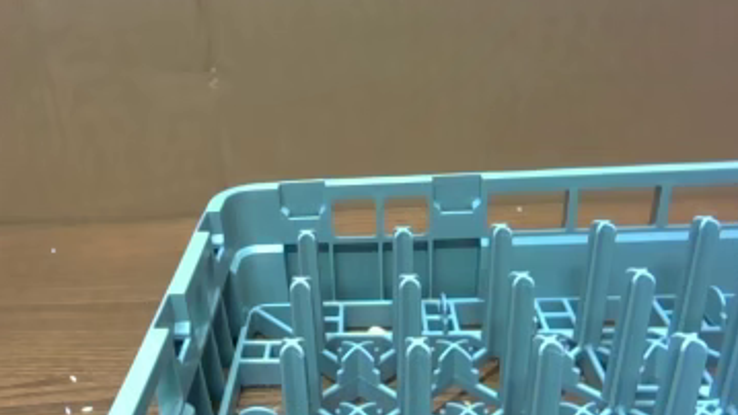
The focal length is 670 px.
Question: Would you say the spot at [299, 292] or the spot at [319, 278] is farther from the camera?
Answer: spot at [319, 278]

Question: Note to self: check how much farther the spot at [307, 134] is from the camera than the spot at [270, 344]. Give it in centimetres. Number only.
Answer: 19.6

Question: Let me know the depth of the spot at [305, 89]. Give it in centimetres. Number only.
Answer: 58.8

